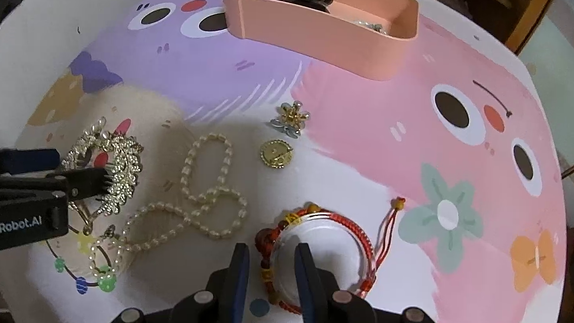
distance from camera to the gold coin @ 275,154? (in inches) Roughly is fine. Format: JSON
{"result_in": 6}

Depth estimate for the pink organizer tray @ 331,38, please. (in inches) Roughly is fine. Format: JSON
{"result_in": 6}

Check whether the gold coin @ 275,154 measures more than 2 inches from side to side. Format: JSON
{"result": false}

